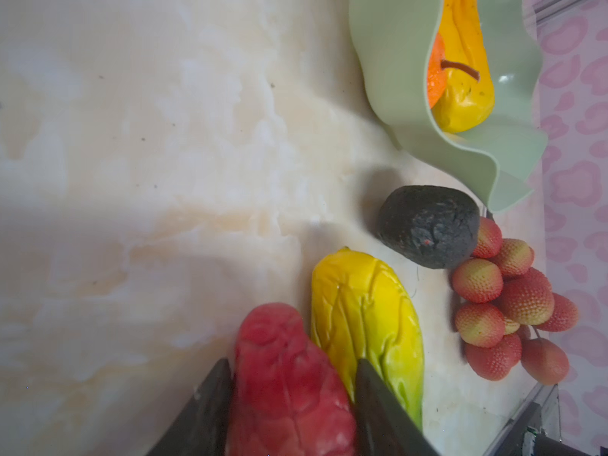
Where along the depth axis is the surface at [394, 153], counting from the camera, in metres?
0.196 metres

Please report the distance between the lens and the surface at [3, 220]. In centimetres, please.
6.6 centimetres

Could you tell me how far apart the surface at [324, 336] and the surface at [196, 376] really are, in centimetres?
5.3 centimetres

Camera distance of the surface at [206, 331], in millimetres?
101 millimetres

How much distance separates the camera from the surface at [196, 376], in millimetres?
98 millimetres

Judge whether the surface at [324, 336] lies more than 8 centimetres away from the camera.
yep

